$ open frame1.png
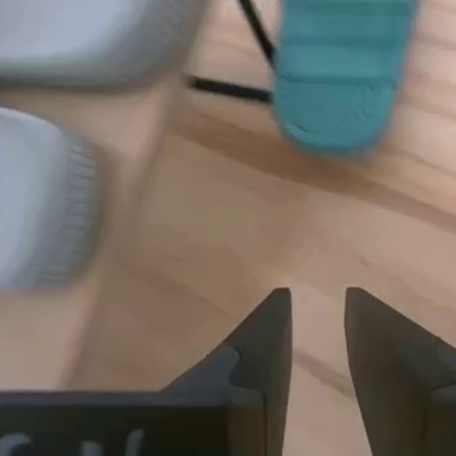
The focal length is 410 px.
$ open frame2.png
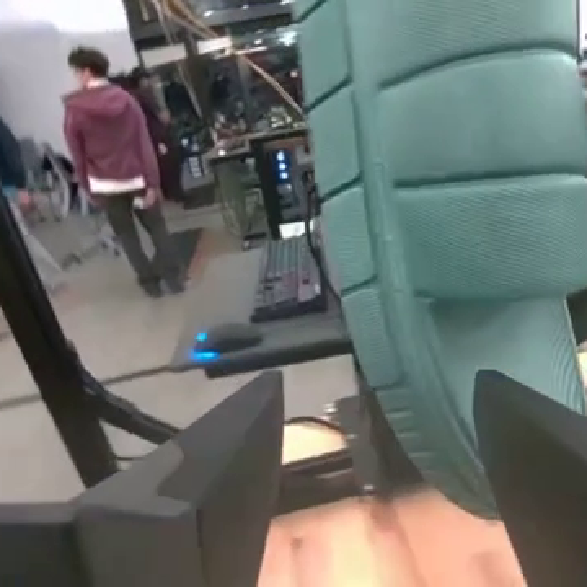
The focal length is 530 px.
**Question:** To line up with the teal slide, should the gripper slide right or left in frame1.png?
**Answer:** right

